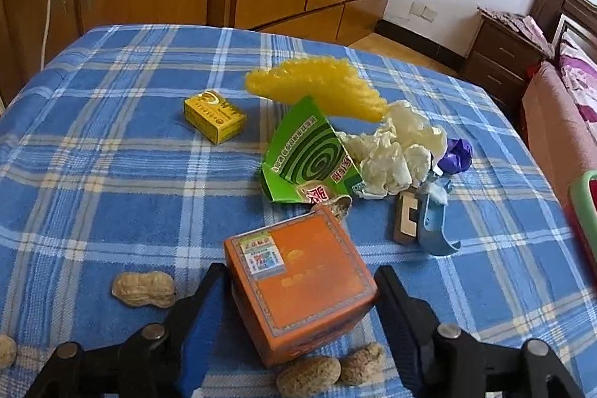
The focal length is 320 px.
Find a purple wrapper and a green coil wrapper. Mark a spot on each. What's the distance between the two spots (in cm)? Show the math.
Purple wrapper: at (457, 156), depth ≈ 22.7 cm
Green coil wrapper: at (309, 158), depth ≈ 19.7 cm
Gap across the image ≈ 11.8 cm
Depth gap = 22.7 − 19.7 = 3.0 cm
Straight-line distance = √(gap across the image² + depth gap²) = √(11.8² + 3.0²) = 12.2 cm
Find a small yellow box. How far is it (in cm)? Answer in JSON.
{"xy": [214, 115], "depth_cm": 20.6}
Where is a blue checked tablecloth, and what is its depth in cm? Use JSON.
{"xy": [53, 184], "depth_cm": 15.8}
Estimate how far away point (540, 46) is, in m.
1.276
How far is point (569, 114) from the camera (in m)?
0.871
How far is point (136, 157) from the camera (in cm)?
18.8
